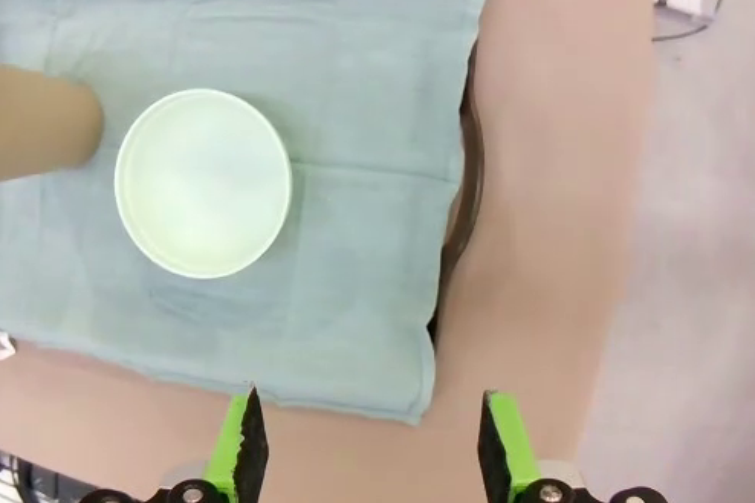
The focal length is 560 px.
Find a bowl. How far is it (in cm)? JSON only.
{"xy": [202, 176], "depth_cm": 34.5}
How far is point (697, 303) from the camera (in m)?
1.24
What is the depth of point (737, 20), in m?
1.08
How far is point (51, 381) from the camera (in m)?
0.43
